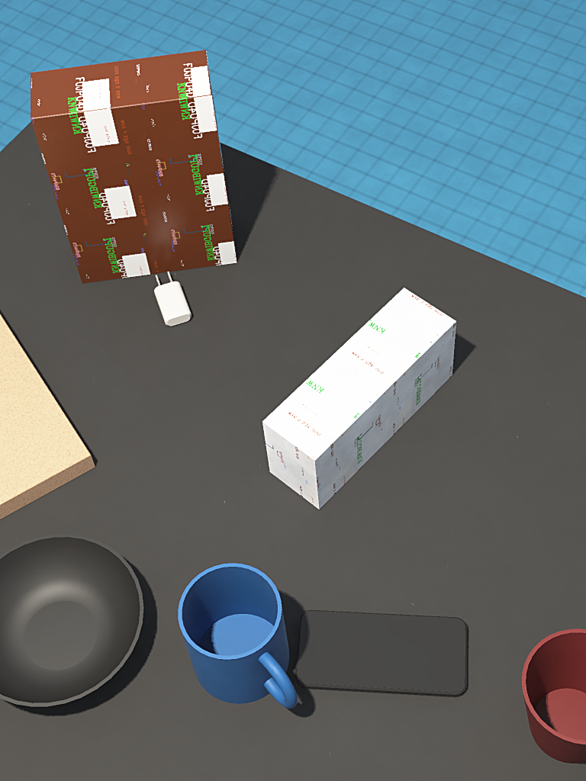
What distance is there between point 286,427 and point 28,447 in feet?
0.829

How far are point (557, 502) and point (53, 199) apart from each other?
0.633 metres

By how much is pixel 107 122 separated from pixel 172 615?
17.29 inches

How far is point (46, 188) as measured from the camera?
4.548 feet

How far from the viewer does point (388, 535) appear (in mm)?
1122

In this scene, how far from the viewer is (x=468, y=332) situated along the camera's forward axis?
1241 millimetres

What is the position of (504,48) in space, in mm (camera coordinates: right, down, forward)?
(401, -647, 2399)

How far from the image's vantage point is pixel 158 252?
1.281 metres

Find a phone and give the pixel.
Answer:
(382, 653)

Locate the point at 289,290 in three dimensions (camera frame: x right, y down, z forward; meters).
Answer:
(-0.003, -0.102, 1.285)

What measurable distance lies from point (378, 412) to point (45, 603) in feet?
1.100

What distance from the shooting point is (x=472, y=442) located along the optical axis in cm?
117.1

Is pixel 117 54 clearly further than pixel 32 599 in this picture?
Yes

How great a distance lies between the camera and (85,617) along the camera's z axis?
1.091m

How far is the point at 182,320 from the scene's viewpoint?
126.4 cm

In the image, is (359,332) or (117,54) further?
(117,54)

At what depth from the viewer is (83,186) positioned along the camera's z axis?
1192 millimetres

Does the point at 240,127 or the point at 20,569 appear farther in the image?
the point at 240,127

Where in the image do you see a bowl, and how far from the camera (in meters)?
[64, 618], 1.091 meters
